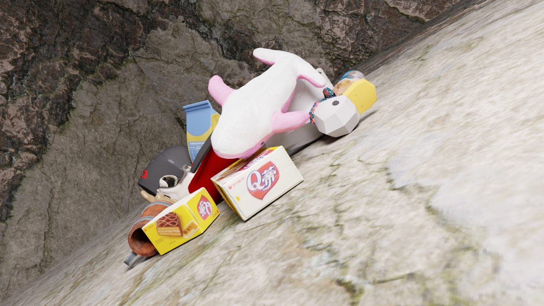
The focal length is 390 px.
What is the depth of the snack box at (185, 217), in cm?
70.0
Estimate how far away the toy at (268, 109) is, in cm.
68.7
